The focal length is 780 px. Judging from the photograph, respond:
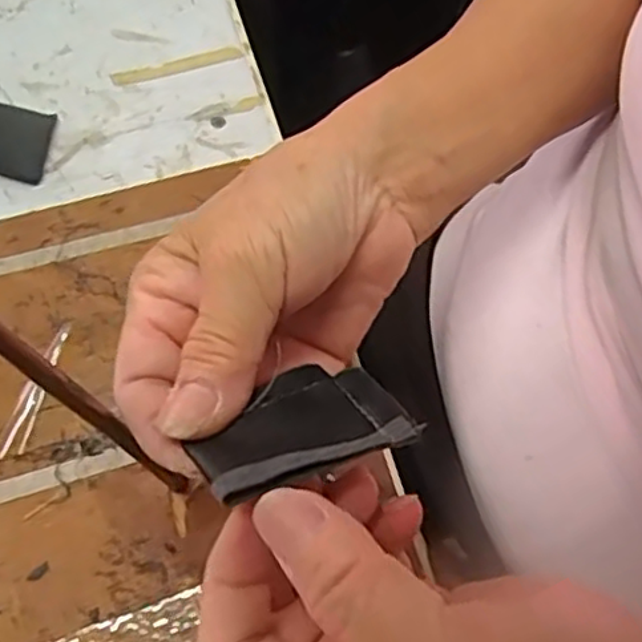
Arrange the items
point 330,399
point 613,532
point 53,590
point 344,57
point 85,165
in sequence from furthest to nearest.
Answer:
1. point 344,57
2. point 85,165
3. point 53,590
4. point 613,532
5. point 330,399

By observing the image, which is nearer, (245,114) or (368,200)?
(368,200)

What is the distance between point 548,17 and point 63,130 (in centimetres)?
26.5

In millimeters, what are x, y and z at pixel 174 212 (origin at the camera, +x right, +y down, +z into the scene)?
(-74, -56, 393)

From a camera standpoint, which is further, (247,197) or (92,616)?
(92,616)

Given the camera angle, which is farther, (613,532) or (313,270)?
(613,532)

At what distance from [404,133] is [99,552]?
214mm

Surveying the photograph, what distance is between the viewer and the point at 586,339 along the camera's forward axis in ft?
1.044

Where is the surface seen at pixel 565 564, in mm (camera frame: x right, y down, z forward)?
(97, 95, 313)

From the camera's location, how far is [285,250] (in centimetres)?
21.9

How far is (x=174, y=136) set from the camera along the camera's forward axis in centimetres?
42.4

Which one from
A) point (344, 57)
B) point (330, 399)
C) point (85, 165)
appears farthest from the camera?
point (344, 57)

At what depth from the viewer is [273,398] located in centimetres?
22.3

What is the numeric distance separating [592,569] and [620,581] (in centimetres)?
1.3

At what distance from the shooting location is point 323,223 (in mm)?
225

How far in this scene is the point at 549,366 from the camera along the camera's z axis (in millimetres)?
336

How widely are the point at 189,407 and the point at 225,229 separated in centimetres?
5.1

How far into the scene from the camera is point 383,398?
215 millimetres

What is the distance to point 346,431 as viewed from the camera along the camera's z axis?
20.5cm

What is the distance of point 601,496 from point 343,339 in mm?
125

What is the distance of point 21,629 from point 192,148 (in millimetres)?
244

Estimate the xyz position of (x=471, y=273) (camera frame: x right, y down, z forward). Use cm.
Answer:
(7.5, -2.4, 38.3)

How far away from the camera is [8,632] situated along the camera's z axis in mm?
322
